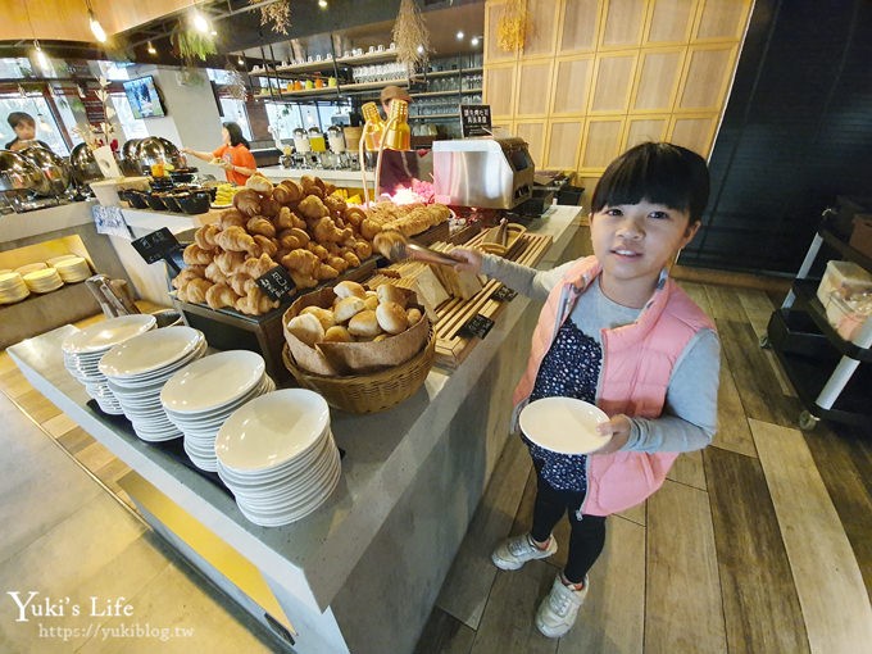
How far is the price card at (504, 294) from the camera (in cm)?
158.9
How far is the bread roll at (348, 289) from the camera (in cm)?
108.8
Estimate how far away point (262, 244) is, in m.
1.206
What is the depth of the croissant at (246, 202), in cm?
127.4
